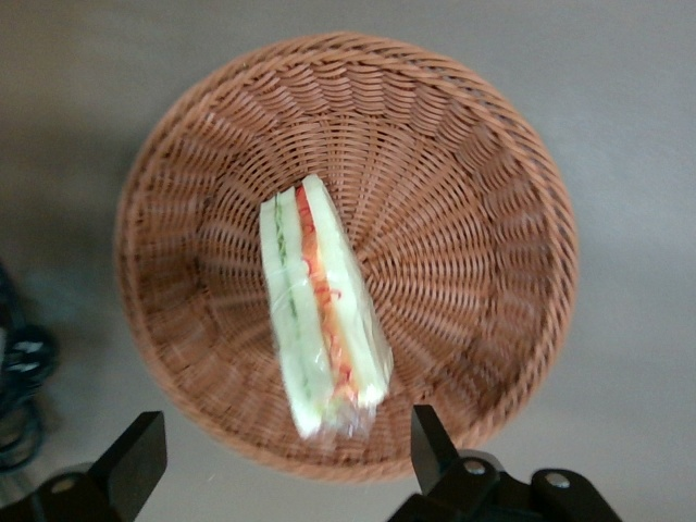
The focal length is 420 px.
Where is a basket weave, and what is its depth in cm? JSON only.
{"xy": [446, 187], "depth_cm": 28.9}
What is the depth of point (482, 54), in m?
0.28
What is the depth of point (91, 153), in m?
0.31
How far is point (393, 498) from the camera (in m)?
0.37
